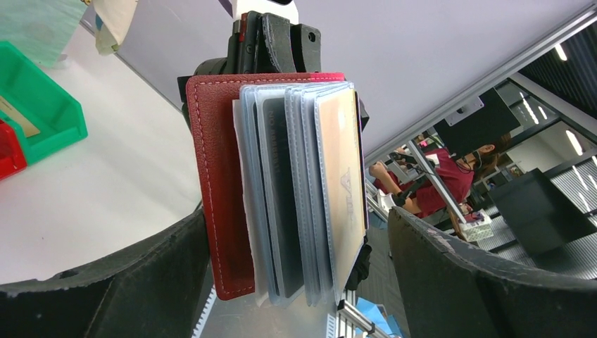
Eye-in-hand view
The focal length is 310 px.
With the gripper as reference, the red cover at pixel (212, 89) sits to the left.
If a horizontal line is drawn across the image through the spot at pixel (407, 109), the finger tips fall below it.
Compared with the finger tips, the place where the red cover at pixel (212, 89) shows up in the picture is higher.
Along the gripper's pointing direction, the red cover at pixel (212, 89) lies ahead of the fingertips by 2.0 cm.
